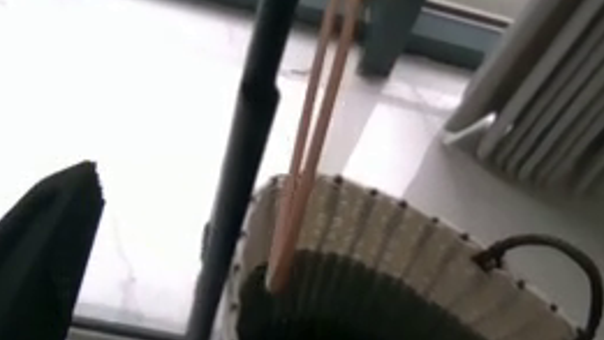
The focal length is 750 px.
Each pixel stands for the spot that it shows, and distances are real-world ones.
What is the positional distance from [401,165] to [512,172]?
0.706ft

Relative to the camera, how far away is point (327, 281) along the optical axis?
36.83 inches

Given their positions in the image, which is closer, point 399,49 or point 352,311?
point 352,311

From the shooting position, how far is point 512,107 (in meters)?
1.268

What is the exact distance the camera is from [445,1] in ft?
4.648

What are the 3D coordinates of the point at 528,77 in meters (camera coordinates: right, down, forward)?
(0.380, -0.153, 1.235)

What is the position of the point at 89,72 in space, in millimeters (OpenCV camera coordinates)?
(-356, -163, 1284)

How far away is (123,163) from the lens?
48.16 inches

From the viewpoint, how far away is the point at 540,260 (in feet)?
4.281

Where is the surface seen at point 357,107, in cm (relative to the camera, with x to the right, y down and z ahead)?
(10.5, -11.3, 137.1)

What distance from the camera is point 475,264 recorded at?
813 millimetres

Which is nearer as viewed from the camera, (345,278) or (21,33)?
(345,278)

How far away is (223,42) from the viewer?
1.370 metres

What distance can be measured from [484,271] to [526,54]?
51.1 cm

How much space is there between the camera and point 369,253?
0.893 m

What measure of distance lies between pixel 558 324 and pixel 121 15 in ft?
3.047

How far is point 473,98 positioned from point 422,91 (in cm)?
13.1

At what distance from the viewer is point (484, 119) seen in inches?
53.37

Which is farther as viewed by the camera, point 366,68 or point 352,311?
point 366,68

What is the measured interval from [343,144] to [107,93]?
0.413 meters

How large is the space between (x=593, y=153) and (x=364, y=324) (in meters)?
0.598

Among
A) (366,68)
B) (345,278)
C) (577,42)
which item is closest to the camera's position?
(345,278)

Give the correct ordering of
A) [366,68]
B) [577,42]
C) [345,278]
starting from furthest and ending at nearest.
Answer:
[366,68], [577,42], [345,278]
